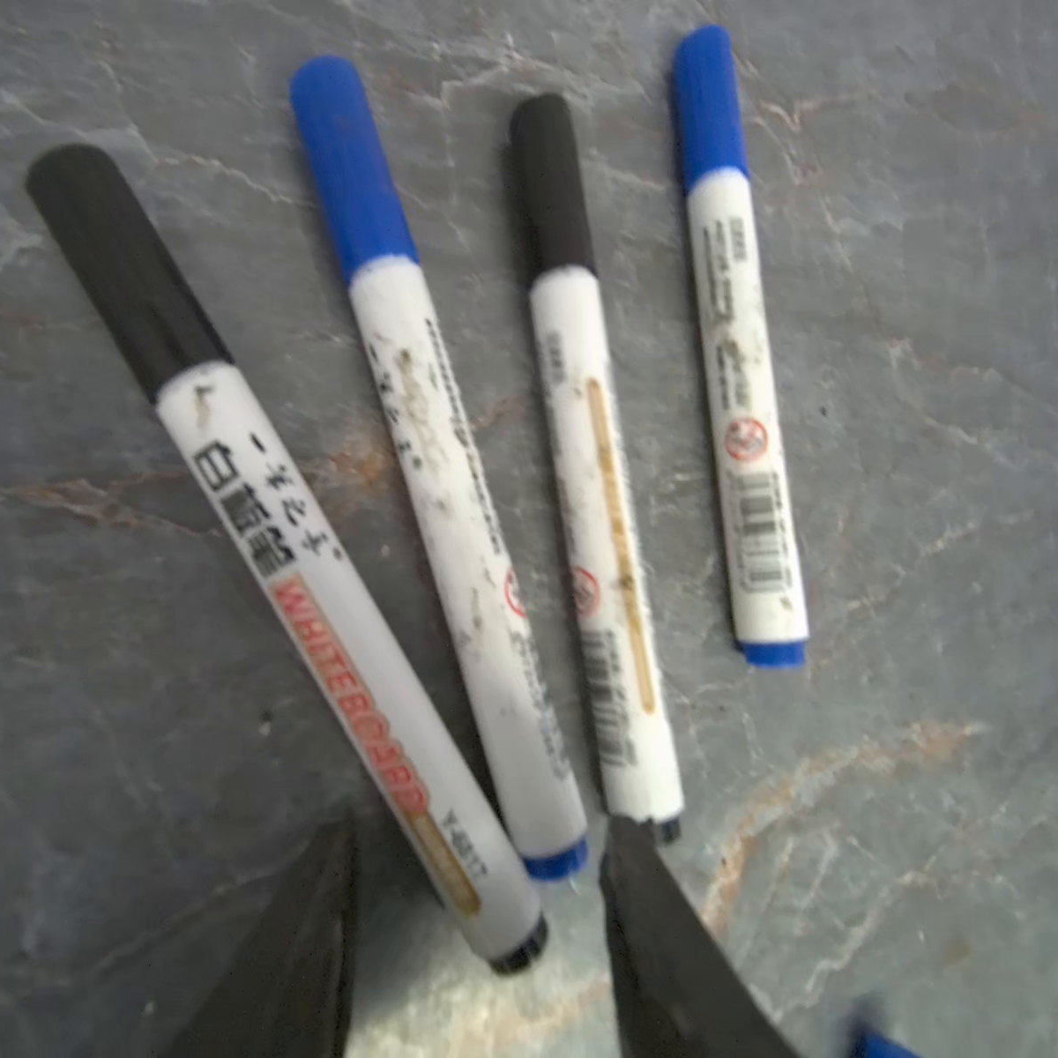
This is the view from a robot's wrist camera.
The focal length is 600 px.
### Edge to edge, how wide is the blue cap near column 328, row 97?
1.3 cm

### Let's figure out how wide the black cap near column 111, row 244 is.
1.3 cm

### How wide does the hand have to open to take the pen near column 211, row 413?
1.3 cm

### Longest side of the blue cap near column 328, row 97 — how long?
3.5 cm

